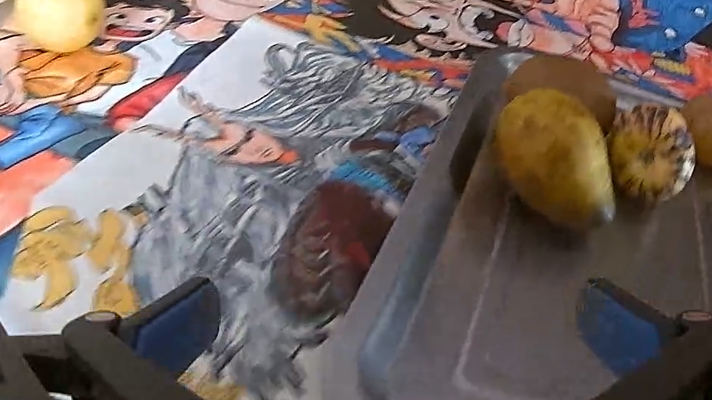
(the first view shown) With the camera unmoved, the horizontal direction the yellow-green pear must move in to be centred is left.
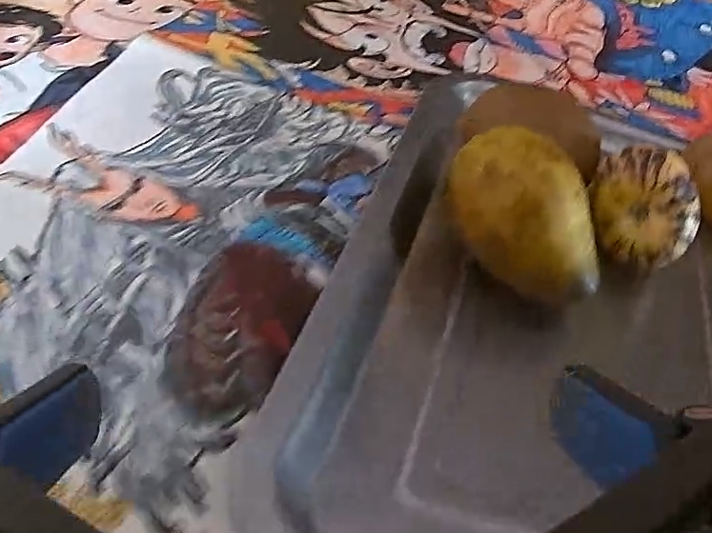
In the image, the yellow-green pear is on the right.
